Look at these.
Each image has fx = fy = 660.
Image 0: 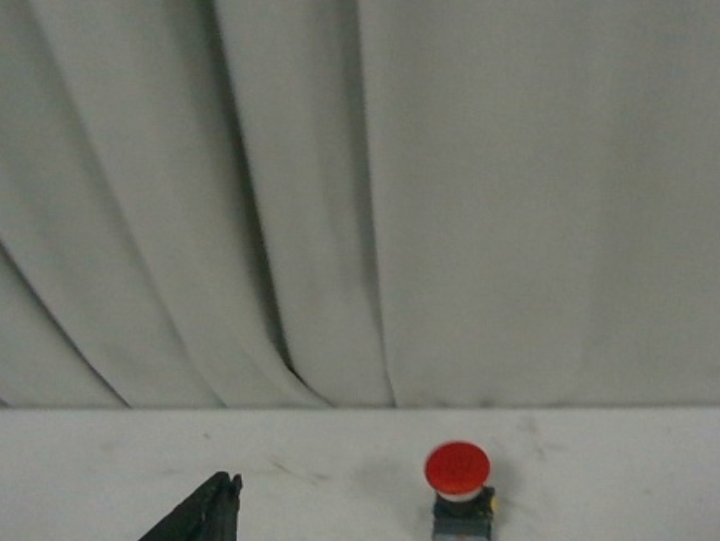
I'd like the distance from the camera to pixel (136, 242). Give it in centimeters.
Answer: 42.4 centimetres
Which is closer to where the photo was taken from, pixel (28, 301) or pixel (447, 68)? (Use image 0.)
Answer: pixel (447, 68)
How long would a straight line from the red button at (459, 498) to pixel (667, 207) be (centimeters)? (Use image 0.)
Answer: 20.0 centimetres
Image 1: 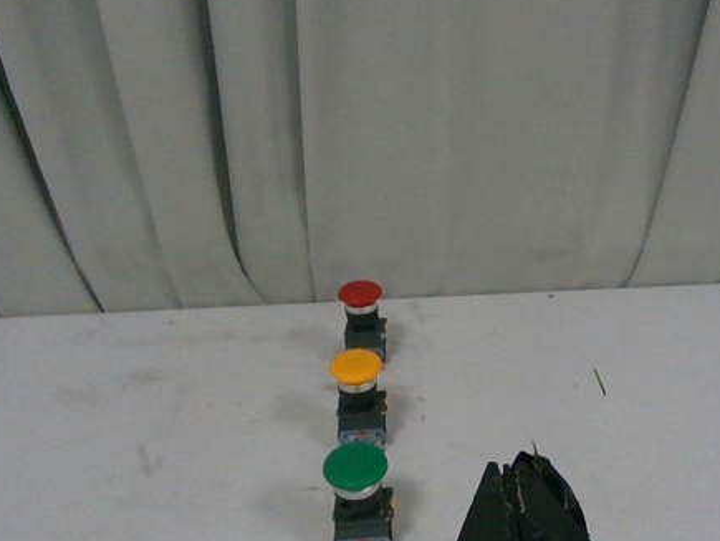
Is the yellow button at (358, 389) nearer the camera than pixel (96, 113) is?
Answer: yes
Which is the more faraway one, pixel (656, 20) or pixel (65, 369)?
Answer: pixel (65, 369)
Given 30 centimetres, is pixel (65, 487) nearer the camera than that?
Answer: no
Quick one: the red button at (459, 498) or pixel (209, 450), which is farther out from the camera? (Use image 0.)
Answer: pixel (209, 450)
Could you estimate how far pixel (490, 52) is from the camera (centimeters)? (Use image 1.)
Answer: 56.0 centimetres
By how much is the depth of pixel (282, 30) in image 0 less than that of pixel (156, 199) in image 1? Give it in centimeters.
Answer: 31.9 centimetres
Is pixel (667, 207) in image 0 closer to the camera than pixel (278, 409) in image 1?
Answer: yes
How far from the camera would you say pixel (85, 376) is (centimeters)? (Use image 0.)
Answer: 54.2 centimetres
